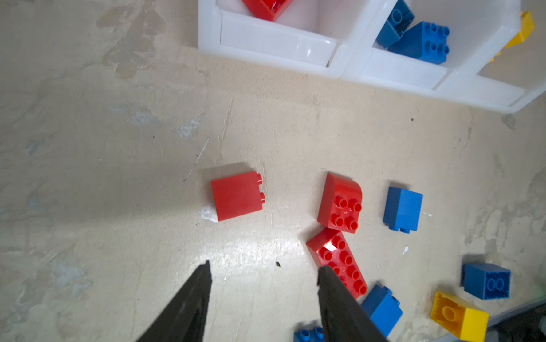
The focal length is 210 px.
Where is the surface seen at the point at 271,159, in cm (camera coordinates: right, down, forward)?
(-0.2, -1.1, 19.5)

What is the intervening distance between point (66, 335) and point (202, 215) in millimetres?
122

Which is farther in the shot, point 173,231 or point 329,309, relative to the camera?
point 173,231

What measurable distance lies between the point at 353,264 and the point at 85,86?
0.880 ft

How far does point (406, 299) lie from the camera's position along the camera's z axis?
249mm

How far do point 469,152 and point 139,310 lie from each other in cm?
39.6

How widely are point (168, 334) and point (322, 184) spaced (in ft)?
0.575

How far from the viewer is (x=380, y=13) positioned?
145 millimetres

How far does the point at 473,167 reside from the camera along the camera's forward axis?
0.278 meters

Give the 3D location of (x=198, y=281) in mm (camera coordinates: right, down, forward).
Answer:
(-29, 40, 82)

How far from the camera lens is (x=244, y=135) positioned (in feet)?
0.612

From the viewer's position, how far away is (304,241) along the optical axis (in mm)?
208

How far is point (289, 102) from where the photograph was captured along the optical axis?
0.199 meters

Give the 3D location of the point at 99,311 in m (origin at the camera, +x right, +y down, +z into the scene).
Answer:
(-0.132, 0.100, 0.157)

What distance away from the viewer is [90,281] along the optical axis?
0.154 metres

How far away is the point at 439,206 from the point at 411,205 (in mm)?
65

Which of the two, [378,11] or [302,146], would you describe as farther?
[302,146]

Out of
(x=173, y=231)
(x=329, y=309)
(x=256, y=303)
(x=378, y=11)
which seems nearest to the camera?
(x=329, y=309)

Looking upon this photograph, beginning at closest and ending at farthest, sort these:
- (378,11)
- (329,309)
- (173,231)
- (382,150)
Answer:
(329,309) → (378,11) → (173,231) → (382,150)

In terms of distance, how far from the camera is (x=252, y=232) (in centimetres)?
19.2

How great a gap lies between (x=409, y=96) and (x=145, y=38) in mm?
276

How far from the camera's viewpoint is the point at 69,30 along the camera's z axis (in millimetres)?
143

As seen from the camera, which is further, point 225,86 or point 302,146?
point 302,146
